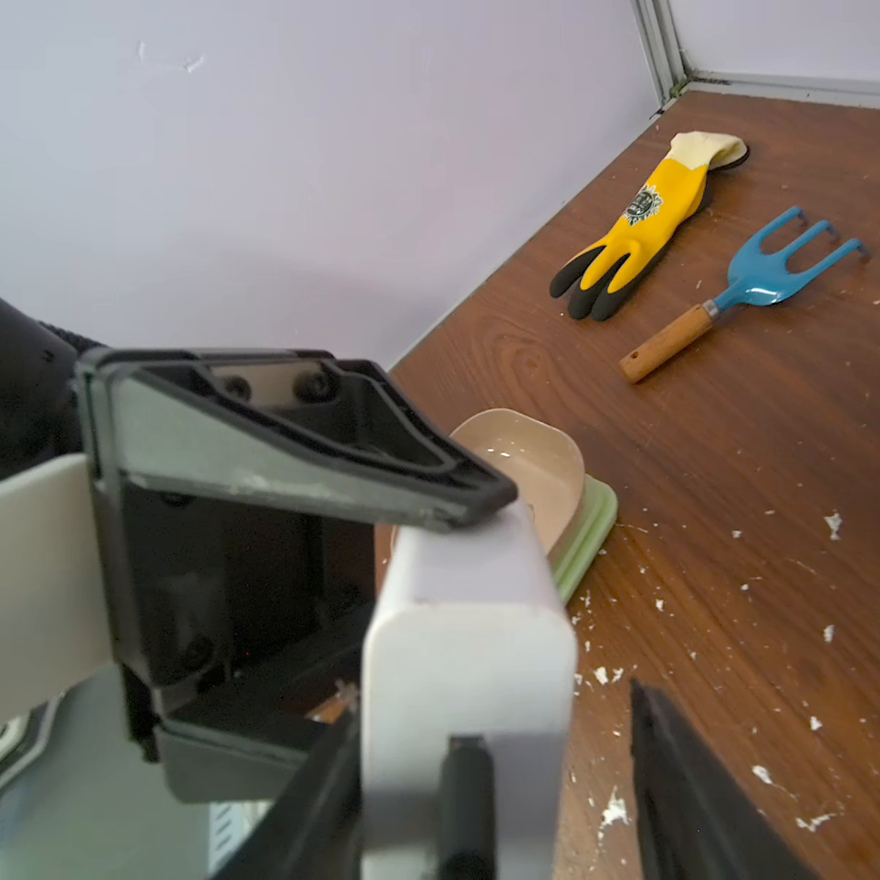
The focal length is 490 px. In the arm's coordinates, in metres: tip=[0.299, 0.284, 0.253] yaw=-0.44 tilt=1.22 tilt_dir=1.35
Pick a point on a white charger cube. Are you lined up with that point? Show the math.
White charger cube: pixel (465, 655)
Where the gripper would land if lowered vertically: (494, 724)
Offset right in the picture ≈ 0.017 m (as if seen from straight overhead; perspective puts the point's pixel left of the landing spot)
Offset up in the picture ≈ -0.001 m
Picture right, in the arm's axes = (cos(yaw), sin(yaw)) = (cos(-0.44), sin(-0.44)) = (0.905, -0.426)
Picture up, in the arm's axes = (-sin(yaw), cos(yaw)) = (0.426, 0.905)
Move = offset right × picture right + offset up × picture up = 0.017 × (0.905, -0.426) + (-0.001) × (0.426, 0.905) = (0.015, -0.008) m
Goal = tip + move = (0.299, 0.284) + (0.015, -0.008) = (0.314, 0.276) m
Length of the move = √(0.015² + (-0.008)²) = 0.017 m
Lined up (within 0.02 m)? 0.017 < 0.02, so yes
